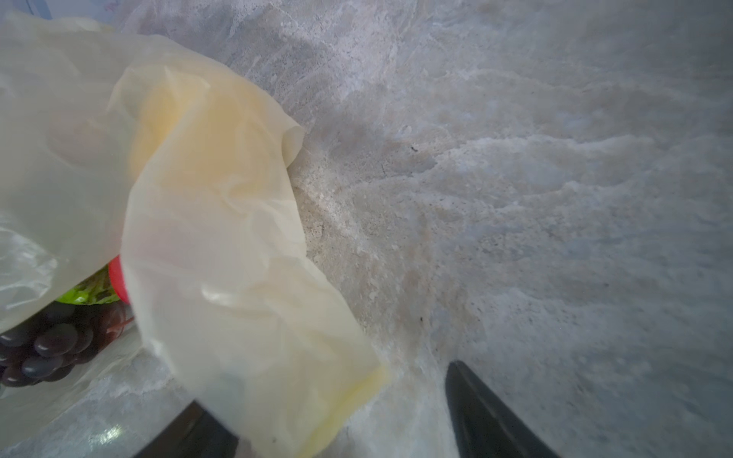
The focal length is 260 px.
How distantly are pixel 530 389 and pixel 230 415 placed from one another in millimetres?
113

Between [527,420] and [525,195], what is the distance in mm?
89

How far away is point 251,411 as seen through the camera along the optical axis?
7.1 cm

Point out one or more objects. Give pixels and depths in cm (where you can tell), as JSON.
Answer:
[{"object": "red fruit", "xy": [117, 278]}, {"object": "loose handle", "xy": [238, 317]}, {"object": "bumpy green ball", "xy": [87, 291], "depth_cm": 17.1}]

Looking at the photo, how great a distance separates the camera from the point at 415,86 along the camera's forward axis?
0.15 m

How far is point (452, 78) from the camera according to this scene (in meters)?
0.14

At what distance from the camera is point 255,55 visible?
218mm

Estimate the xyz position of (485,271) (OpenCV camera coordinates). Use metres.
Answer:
(0.063, 0.018, 0.119)

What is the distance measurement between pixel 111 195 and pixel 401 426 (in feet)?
0.53

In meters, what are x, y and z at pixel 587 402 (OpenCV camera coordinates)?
(0.091, 0.062, 0.098)

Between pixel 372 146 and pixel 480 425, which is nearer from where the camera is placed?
pixel 480 425

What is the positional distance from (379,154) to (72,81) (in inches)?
5.79

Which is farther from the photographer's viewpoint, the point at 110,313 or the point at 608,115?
the point at 110,313

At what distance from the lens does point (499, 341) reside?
0.11 m

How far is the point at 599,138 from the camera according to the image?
0.11 metres

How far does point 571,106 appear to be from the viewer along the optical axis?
0.388 ft

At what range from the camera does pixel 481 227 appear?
0.12m
